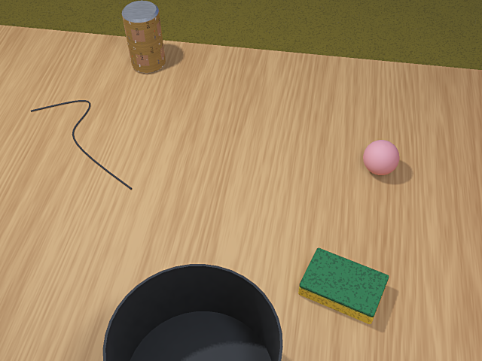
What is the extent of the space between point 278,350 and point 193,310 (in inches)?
6.43

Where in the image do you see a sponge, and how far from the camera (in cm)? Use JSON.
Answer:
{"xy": [343, 285], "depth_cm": 80.2}

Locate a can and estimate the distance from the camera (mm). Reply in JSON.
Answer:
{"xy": [144, 36], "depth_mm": 1064}

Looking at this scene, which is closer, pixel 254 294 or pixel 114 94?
pixel 254 294

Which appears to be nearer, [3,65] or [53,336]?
[53,336]

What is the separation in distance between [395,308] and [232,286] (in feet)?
0.772

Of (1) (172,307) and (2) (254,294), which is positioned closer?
(2) (254,294)

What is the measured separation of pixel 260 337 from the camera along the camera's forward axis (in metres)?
0.776

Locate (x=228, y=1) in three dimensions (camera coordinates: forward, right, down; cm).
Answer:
(239.7, -5.0, -72.7)

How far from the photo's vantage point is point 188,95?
109.3cm

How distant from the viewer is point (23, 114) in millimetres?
1064

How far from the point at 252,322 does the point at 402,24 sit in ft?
5.937

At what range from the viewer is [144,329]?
77.1cm

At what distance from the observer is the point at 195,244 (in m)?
0.880

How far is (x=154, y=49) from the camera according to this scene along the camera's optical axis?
3.590 ft

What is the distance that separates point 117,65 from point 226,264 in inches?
19.75

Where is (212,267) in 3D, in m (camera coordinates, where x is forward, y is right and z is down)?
(0.721, -0.034, 0.106)

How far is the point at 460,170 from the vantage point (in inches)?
38.10

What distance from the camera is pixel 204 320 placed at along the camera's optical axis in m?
0.797
